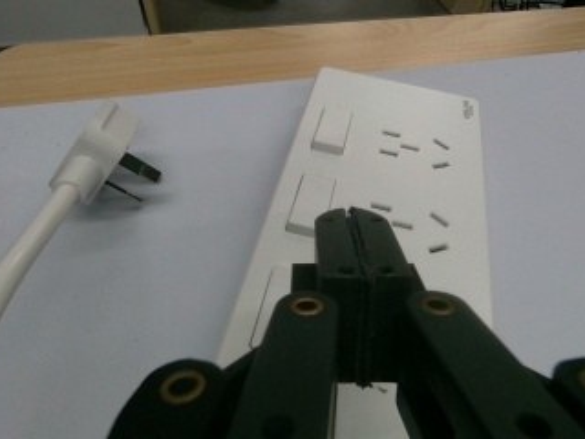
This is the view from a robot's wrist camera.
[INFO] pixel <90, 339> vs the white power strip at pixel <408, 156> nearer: Pixel <90, 339>.
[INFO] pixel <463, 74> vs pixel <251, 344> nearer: Pixel <251, 344>.
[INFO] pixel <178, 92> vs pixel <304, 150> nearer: Pixel <304, 150>.
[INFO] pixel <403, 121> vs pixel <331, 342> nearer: Pixel <331, 342>.
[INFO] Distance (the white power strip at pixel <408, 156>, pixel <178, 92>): 13.6 centimeters.
